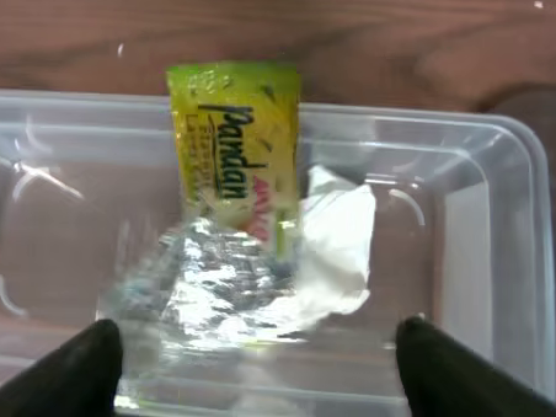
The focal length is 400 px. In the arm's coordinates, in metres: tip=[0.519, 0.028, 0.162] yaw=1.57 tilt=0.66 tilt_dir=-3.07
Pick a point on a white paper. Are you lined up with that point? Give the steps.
White paper: pixel (337, 241)
Going straight down, the gripper lands at: (272, 300)
Gap right in the image ≈ 0.040 m
Gap up in the image ≈ 0.036 m
Image right, in the arm's axes = (cos(yaw), sin(yaw)) = (cos(1.57), sin(1.57)) = (0.001, 1.000)
Image up, in the arm's axes = (-sin(yaw), cos(yaw)) = (-1.000, 0.001)
Move = gap right × image right + gap up × image up = 0.040 × (0.001, 1.000) + 0.036 × (-1.000, 0.001) = (-0.036, 0.040) m
Target = tip + move = (0.519, 0.028) + (-0.036, 0.040) = (0.483, 0.068) m
Length of the move = √((-0.036)² + 0.040²) = 0.054 m
Lined up (within 0.02 m)? 0.054 ≥ 0.02, so no
